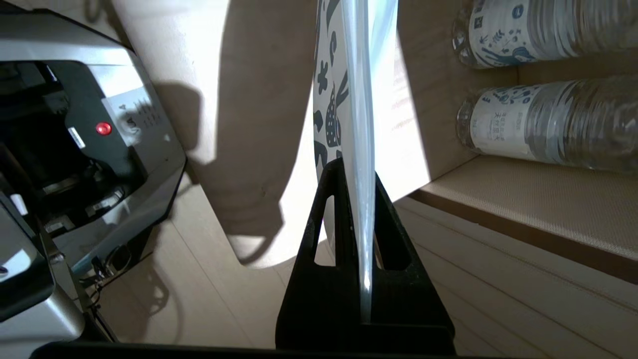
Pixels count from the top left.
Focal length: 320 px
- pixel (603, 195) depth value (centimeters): 22.7
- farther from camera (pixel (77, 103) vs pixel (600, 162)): pixel (77, 103)
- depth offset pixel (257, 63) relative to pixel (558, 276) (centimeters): -28.6
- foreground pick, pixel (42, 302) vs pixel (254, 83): pixel (254, 83)
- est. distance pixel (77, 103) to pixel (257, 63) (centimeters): 57.4
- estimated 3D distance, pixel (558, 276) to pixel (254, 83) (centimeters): 59.1
